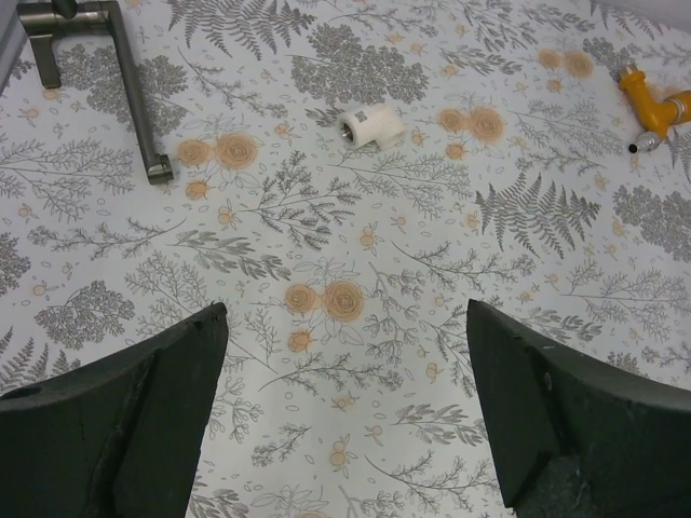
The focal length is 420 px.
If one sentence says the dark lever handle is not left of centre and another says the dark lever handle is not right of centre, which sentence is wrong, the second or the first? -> the first
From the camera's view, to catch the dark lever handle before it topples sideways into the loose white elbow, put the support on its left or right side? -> right
